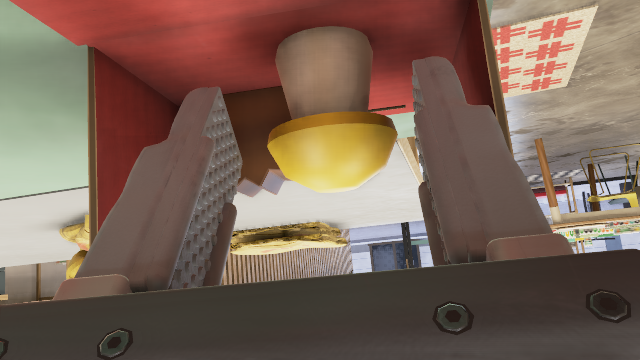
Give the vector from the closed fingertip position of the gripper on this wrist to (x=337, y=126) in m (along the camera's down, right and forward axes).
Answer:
(0.004, 0.005, -0.004)

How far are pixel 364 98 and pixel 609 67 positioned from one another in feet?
9.61

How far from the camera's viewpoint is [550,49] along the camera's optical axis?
2276mm

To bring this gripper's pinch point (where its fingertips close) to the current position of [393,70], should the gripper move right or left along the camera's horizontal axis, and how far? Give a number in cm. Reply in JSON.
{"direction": "right", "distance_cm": 2.9}

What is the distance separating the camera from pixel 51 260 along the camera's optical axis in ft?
4.14

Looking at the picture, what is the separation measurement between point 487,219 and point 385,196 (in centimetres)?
54.0

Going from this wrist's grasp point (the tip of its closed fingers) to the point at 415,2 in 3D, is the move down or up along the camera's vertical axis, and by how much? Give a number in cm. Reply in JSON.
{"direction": "up", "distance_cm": 3.3}

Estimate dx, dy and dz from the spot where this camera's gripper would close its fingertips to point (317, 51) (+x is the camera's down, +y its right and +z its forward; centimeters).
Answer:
(-2.1, -0.1, 0.6)

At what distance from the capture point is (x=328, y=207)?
0.68 m

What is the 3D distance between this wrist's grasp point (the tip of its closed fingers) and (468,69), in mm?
54

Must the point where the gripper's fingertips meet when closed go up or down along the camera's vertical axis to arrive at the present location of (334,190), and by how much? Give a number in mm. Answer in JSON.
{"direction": "down", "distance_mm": 23}

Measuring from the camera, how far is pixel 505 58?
2.33 meters

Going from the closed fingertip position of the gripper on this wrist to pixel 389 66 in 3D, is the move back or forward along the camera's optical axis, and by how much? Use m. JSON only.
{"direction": "forward", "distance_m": 0.045}

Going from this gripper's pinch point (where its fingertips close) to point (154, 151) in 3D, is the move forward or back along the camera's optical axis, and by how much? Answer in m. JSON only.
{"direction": "back", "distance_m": 0.031}

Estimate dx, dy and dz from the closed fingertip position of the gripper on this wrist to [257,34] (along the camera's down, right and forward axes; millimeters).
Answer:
(-27, -20, 8)

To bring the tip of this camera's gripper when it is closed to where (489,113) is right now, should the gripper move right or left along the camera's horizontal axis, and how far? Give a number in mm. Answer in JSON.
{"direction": "right", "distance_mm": 37}

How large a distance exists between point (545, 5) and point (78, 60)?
203.1cm

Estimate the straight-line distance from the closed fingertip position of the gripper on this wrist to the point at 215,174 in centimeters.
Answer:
3.9

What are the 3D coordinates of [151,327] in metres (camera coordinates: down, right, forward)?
(0.020, -0.022, 0.067)

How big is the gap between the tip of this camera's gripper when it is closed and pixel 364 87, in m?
0.02
